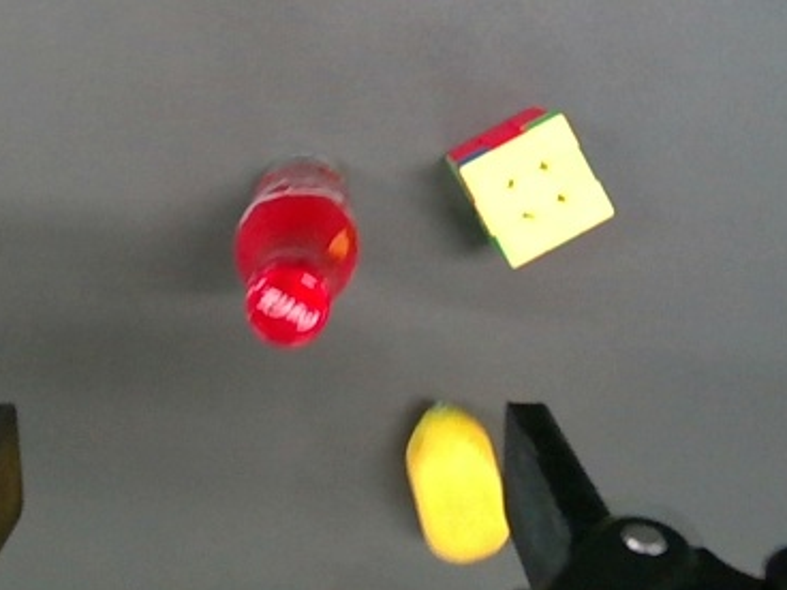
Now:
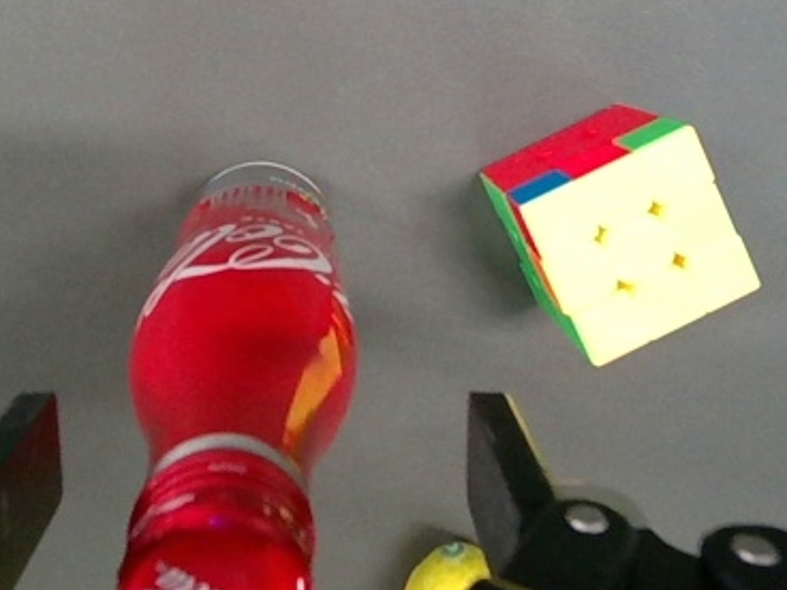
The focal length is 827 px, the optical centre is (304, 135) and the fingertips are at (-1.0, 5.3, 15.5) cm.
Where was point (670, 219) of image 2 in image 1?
[553, 172]
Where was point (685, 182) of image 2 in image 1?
[561, 149]
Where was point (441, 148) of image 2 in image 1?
[419, 140]
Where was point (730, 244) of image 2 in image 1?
[593, 187]
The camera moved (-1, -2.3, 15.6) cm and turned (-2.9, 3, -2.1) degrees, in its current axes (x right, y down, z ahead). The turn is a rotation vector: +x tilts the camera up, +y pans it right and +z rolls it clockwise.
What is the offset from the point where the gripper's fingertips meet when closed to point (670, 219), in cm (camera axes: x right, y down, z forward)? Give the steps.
Match in image 1: (553, 172)
Lens distortion: small
With the camera's turn undone = (553, 172) rotated by (2.9, -3, 2.1) degrees = (505, 138)
Shift in x = 505 - 670 = -165 px
Pixels from centre = 505 - 304 = 201 px
Depth = (focal length * move right - pixels from centre * move ahead) / shift = (827 * (-1) - 201 * 15.6) / (-165) = (-827 - 3135.6) / (-165) = -3962.6 / (-165) = 24.0 cm
Right of the camera = (x - centre x) * depth / focal length = (670 - 304) * 24.0 / 827 = 10.6 cm
Down from the camera = (y - centre y) * depth / focal length = (219 - 135) * 24.0 / 827 = 2.4 cm
From the fingertips = (right, down, depth) - fingertips = (10.6, 2.4, 24.0) - (-1.0, 5.3, 15.5) = (11.6, -2.9, 8.5) cm
Between the fingers? no
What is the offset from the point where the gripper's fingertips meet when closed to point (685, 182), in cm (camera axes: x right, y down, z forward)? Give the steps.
Match in image 1: (561, 149)
Lens distortion: small
With the camera's turn undone = (561, 149) rotated by (2.9, -3, 2.1) degrees = (514, 116)
Shift in x = 514 - 685 = -171 px
Pixels from centre = 514 - 304 = 210 px
Depth = (focal length * move right - pixels from centre * move ahead) / shift = (827 * (-1) - 210 * 15.6) / (-171) = (-827 - 3276) / (-171) = -4103 / (-171) = 24.0 cm
Right of the camera = (x - centre x) * depth / focal length = (685 - 304) * 24.0 / 827 = 11.1 cm
Down from the camera = (y - centre y) * depth / focal length = (182 - 135) * 24.0 / 827 = 1.4 cm
From the fingertips = (right, down, depth) - fingertips = (11.1, 1.4, 24.0) - (-1.0, 5.3, 15.5) = (12.1, -3.9, 8.5) cm
Between the fingers? no
